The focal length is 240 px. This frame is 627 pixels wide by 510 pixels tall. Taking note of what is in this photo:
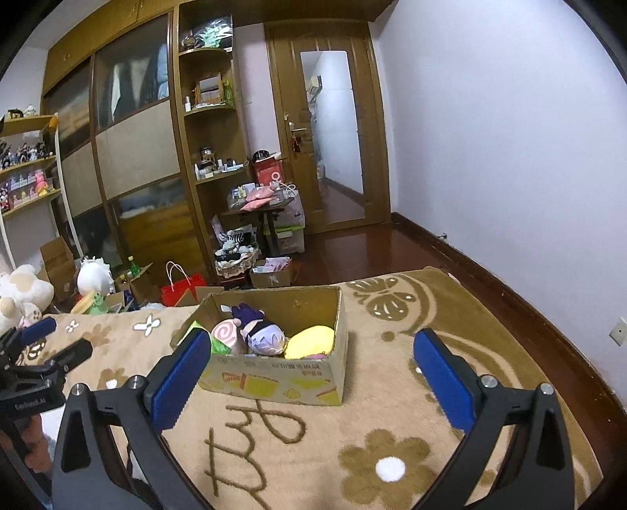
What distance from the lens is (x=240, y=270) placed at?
54.16 inches

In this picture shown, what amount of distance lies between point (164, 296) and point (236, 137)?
107.4 cm

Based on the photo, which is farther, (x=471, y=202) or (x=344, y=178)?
(x=344, y=178)

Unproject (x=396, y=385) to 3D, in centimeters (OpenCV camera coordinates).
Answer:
(12.1, 17.9, 29.9)

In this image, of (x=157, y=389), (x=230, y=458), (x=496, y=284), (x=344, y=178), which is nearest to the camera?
(x=157, y=389)

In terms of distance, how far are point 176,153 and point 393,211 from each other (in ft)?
6.088

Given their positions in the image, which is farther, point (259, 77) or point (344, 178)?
point (344, 178)

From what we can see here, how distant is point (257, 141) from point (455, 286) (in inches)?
69.06

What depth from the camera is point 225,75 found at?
1163 mm

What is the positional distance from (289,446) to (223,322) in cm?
25.1

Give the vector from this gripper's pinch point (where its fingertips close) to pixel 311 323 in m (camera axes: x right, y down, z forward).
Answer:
(-0.003, 0.070, 0.270)

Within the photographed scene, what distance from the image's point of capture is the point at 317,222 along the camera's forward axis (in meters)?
2.134

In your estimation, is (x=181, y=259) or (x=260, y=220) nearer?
(x=181, y=259)

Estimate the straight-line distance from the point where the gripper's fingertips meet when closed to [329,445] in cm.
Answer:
22.4

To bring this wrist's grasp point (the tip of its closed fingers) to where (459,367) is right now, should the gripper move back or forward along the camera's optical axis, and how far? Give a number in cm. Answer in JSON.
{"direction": "back", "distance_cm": 5.9}

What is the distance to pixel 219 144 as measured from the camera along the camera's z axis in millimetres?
1382

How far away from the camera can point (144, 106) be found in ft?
3.205

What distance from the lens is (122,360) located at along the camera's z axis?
39.1 cm

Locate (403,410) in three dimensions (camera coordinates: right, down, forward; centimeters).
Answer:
(12.1, 19.9, 26.1)

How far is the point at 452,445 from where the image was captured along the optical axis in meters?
0.192

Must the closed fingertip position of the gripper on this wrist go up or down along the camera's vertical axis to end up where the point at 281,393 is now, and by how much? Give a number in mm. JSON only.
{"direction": "down", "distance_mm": 143}

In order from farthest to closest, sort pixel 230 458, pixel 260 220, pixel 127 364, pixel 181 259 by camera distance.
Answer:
pixel 260 220 > pixel 181 259 > pixel 127 364 > pixel 230 458

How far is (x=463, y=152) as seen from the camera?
1.078 metres

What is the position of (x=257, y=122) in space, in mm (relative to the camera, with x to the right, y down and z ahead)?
(-437, -1086, 1654)

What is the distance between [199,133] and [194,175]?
332mm

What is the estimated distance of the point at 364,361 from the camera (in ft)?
1.147

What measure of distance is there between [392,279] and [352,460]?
41.1 cm
